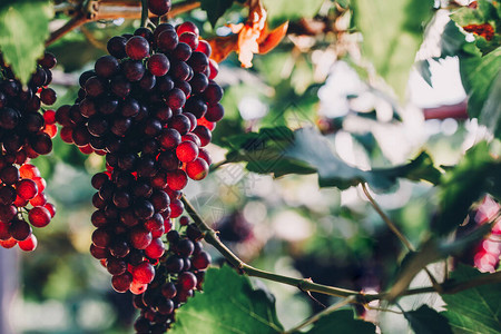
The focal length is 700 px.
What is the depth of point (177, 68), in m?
0.416
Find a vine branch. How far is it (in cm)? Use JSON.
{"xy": [255, 272], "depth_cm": 45.0}
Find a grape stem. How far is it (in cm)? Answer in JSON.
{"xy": [398, 234], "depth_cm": 46.1}
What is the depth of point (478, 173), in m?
0.369
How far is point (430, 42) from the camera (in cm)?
58.0
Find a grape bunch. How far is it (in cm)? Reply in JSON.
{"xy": [145, 143], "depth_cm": 40.8}
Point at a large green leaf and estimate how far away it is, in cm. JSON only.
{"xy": [317, 158], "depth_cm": 45.7}
